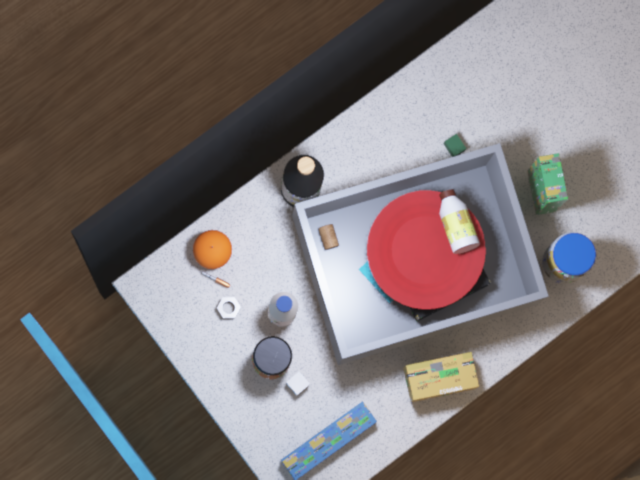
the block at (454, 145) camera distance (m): 4.72
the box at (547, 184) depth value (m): 4.57
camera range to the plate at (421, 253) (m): 4.63
